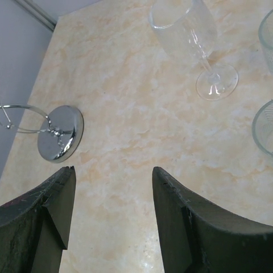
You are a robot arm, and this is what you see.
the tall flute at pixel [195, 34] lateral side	right
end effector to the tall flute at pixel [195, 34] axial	19.7 cm
